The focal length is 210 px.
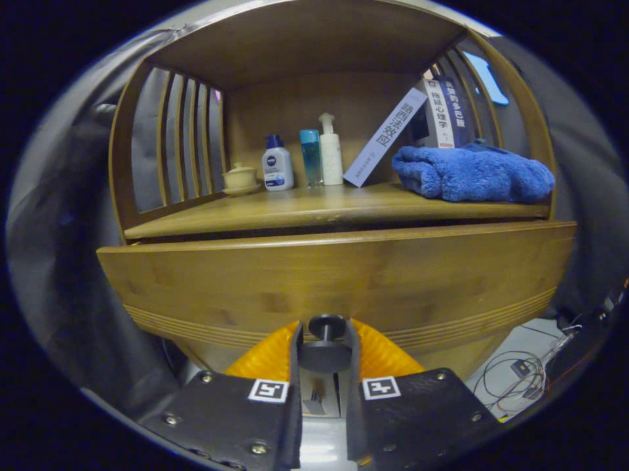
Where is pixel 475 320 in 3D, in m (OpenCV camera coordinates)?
(0.141, 0.085, 0.135)

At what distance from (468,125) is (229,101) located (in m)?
0.580

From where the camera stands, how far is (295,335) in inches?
4.55

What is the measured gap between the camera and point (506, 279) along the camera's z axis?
0.406 feet

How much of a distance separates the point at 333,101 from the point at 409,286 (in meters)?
0.521

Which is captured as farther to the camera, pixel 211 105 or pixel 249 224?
pixel 211 105

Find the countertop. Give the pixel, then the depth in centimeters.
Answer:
(307, 209), 17.9 centimeters

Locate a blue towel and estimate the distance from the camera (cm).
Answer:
(471,173), 14.6 cm

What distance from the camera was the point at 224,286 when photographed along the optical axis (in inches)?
5.75

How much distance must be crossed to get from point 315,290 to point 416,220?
0.100 metres

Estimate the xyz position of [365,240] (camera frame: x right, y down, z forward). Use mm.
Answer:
(31, 3, 128)

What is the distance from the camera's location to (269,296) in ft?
0.473

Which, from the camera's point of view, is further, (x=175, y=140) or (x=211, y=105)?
(x=211, y=105)

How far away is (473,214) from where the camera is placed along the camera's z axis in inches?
5.78

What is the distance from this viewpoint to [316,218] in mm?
168

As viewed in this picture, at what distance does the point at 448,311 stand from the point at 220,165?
1.845 feet

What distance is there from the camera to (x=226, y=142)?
482 mm

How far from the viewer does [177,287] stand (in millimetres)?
153

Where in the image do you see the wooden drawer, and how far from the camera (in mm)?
[333, 281], 136 mm

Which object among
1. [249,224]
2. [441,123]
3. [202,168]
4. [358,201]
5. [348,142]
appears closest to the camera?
[249,224]
